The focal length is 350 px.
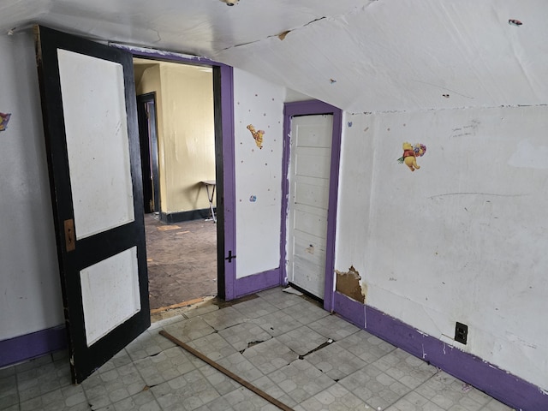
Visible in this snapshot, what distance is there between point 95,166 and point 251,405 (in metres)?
1.72

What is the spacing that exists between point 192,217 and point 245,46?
4.20 metres

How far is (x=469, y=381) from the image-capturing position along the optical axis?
2207mm

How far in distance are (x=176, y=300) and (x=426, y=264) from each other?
216cm

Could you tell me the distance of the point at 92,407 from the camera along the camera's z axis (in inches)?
78.0

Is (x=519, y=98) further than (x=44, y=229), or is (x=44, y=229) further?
(x=44, y=229)

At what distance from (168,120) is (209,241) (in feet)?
7.05

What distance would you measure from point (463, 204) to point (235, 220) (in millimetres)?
1833

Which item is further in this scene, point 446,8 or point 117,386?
point 117,386

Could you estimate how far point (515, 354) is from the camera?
1998mm

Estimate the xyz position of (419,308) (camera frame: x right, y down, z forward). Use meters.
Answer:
(1.00, 0.71, 2.43)

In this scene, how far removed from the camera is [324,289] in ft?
10.3

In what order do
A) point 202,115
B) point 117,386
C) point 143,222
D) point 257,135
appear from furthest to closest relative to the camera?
point 202,115 → point 257,135 → point 143,222 → point 117,386

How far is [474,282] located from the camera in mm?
2131

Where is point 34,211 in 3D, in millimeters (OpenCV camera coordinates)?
(-1554, 36, 2299)

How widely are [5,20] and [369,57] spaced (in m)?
1.90

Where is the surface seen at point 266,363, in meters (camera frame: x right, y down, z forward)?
(-0.05, 1.07, 2.40)

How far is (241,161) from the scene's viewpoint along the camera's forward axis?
3.14 m

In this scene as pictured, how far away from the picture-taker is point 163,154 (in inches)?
230

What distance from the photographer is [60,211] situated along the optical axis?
6.41 ft

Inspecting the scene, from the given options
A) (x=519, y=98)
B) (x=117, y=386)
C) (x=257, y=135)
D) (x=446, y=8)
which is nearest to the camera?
(x=446, y=8)

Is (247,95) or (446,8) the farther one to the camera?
(247,95)

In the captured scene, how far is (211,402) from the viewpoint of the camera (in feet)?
6.70
